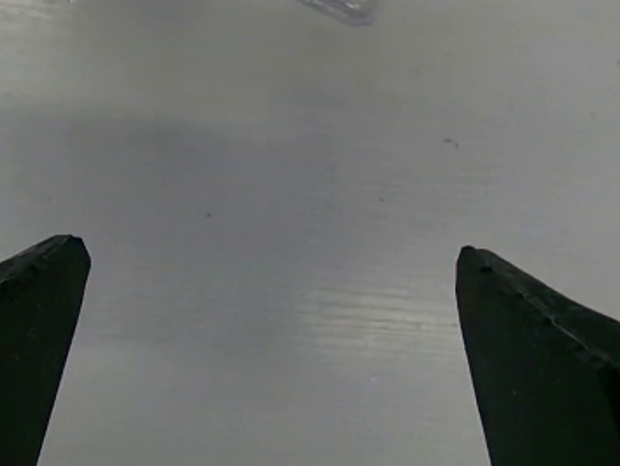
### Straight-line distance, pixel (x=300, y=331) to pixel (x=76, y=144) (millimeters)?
approx. 108 mm

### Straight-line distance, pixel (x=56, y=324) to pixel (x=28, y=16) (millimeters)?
approx. 117 mm

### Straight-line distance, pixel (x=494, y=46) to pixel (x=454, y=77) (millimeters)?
approx. 19 mm

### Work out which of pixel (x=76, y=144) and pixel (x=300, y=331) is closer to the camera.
pixel (x=76, y=144)

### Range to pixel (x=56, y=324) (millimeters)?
approx. 137 mm

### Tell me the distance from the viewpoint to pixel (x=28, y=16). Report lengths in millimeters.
approx. 208 mm

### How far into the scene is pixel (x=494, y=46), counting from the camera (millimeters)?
approx. 253 mm

